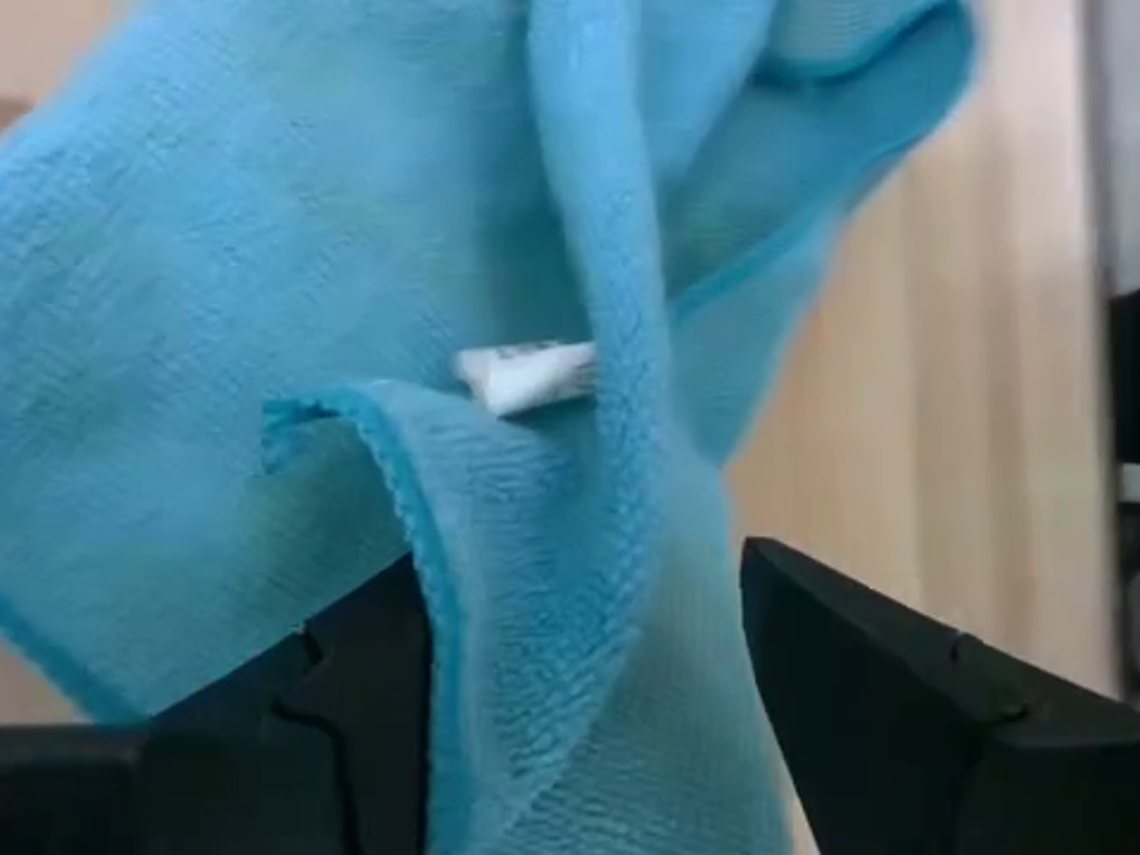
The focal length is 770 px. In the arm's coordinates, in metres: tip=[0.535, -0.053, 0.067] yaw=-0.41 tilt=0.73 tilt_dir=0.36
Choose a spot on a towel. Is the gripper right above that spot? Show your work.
Towel: at (117, 393)
Spot straight below the gripper: (604, 569)
Error right in the image: about -0.061 m
Error up in the image: about 0.023 m
Image right, in the arm's axes = (cos(yaw), sin(yaw)) = (cos(-0.41), sin(-0.41)) = (0.917, -0.399)
Image up, in the arm's axes = (-sin(yaw), cos(yaw)) = (0.399, 0.917)
Move = error right * image right + error up * image up = -0.061 * (0.917, -0.399) + 0.023 * (0.399, 0.917) = (-0.047, 0.045) m
Target = tip + move = (0.535, -0.053) + (-0.047, 0.045) = (0.488, -0.008) m
Distance to move = sqrt((-0.047)^2 + 0.045^2) = 0.065 m
Lined up (within 0.02 m)? 0.065 >= 0.02, so no
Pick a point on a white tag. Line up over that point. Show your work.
White tag: at (523, 376)
Spot straight below the gripper: (604, 569)
Error right in the image: about -0.010 m
Error up in the image: about 0.027 m
Image right, in the arm's axes = (cos(yaw), sin(yaw)) = (cos(-0.41), sin(-0.41)) = (0.917, -0.399)
Image up, in the arm's axes = (-sin(yaw), cos(yaw)) = (0.399, 0.917)
Move = error right * image right + error up * image up = -0.010 * (0.917, -0.399) + 0.027 * (0.399, 0.917) = (0.002, 0.029) m
Target = tip + move = (0.535, -0.053) + (0.002, 0.029) = (0.537, -0.024) m
Distance to move = sqrt(0.002^2 + 0.029^2) = 0.029 m
Lined up before the move (within 0.02 m)? 0.029 >= 0.02, so no
